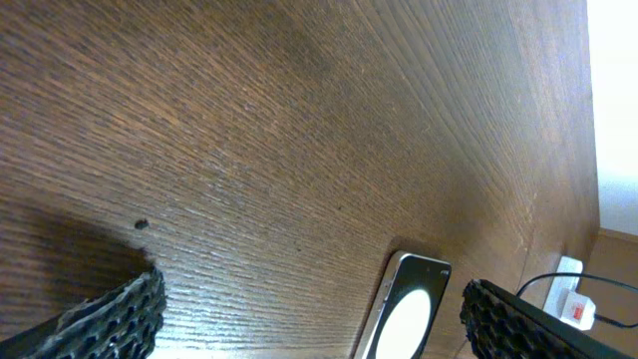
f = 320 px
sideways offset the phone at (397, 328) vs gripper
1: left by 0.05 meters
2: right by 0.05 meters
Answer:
2
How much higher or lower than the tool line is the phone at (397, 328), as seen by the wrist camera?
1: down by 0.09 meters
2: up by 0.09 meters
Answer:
1
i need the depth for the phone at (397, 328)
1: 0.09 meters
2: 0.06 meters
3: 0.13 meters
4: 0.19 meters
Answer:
4
